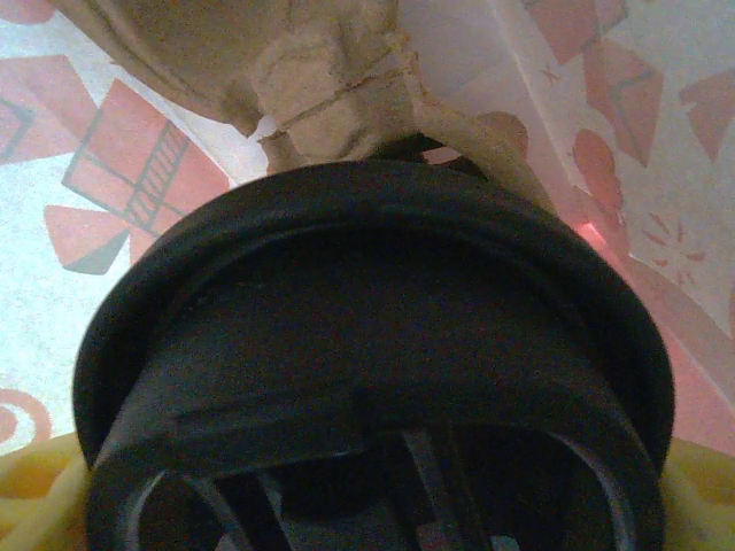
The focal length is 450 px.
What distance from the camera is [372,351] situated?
0.054 metres

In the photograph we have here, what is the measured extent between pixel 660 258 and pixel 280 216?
180 mm

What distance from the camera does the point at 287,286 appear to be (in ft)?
0.210

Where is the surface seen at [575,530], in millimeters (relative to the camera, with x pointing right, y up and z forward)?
(28, -34, 60)

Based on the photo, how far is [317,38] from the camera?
0.135 m

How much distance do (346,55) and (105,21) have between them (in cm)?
6.8

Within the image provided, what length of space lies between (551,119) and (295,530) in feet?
0.491

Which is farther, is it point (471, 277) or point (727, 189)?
point (727, 189)

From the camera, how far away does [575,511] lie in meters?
0.061

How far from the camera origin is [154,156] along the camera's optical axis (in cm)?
17.7

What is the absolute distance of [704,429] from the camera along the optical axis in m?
0.236

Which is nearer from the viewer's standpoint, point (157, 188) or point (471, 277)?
point (471, 277)

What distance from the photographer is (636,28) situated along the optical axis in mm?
141

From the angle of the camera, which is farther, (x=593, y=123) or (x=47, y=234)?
(x=47, y=234)

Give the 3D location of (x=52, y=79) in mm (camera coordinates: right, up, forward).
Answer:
(-115, 72, 164)

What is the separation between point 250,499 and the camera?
6.9 centimetres

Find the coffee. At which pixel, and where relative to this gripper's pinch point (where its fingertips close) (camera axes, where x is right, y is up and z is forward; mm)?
(333,98), offset (-11, 88, 44)
